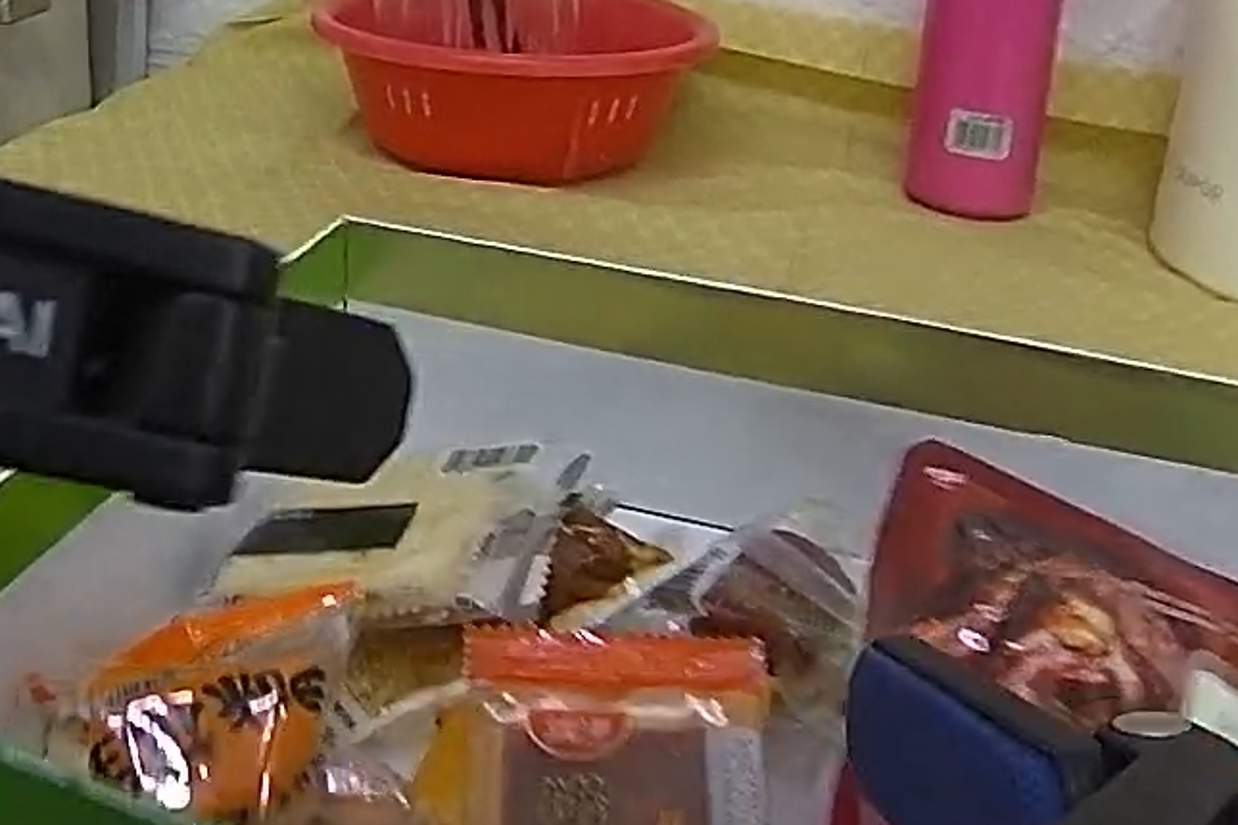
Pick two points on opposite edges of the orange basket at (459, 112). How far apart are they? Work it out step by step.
Actual size ≈ 14.0 cm
Edges: (352, 84), (676, 84)
Apparent size = 676 − 352 = 324 px
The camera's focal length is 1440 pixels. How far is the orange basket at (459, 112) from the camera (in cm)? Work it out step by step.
Depth = focal length × actual size ÷ apparent size = 1440 × 14.0 ÷ 324 = 62.2 cm
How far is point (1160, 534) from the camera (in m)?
0.311
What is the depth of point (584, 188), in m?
0.611
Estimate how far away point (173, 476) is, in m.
0.100
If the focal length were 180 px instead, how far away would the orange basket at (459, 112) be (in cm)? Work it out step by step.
Depth = focal length × actual size ÷ apparent size = 180 × 14.0 ÷ 324 = 7.8 cm
